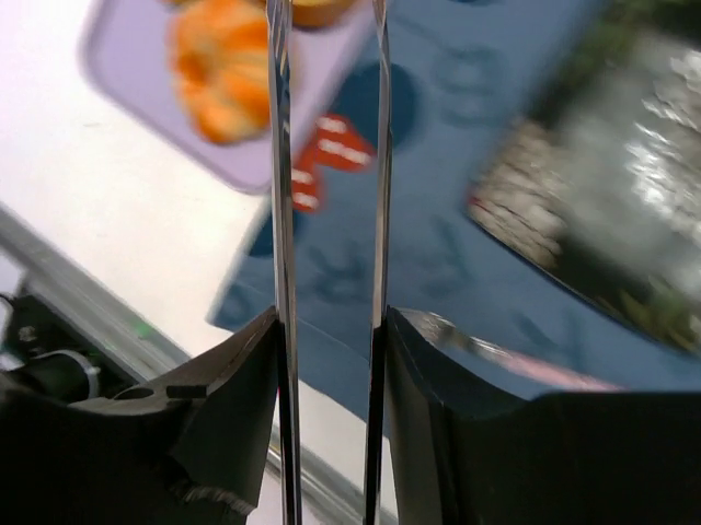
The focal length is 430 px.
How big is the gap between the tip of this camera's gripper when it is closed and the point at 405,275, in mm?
193

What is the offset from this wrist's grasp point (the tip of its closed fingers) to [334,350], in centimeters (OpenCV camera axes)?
(-0.7, 5.3, 21.5)

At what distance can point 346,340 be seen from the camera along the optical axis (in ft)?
1.180

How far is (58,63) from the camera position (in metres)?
0.393

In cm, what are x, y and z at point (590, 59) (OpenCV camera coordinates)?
(15.1, -13.2, 26.7)

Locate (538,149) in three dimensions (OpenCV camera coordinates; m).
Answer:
(0.126, -0.080, 0.286)

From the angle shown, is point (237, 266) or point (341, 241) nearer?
point (341, 241)

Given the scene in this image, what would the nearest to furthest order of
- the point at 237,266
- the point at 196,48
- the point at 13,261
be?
the point at 196,48 → the point at 237,266 → the point at 13,261

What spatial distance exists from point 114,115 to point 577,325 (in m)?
0.429

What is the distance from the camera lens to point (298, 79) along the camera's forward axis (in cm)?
33.4

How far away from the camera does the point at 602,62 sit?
0.874 feet

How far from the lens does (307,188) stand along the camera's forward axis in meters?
0.345

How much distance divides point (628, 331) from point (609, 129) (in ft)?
0.465

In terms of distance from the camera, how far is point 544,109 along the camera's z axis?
0.279m

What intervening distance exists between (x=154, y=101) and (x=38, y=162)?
0.496 ft

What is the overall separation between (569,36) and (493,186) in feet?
0.356

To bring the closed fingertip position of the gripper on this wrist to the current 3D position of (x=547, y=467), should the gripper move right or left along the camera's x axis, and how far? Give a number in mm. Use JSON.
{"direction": "right", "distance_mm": 22}

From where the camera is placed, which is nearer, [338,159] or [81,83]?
[338,159]

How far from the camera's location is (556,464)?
0.033 m

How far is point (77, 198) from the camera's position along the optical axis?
0.414 meters

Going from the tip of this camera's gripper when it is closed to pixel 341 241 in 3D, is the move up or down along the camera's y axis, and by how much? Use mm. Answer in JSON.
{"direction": "up", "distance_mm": 39}

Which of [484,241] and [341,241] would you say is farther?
[341,241]

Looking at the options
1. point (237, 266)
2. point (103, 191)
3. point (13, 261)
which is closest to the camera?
point (237, 266)

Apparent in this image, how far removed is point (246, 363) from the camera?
97 millimetres

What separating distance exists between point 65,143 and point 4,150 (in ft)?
0.254

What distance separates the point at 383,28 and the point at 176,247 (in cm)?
25.5

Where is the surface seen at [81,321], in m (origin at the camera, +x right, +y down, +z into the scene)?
(-0.276, 0.053, 0.436)
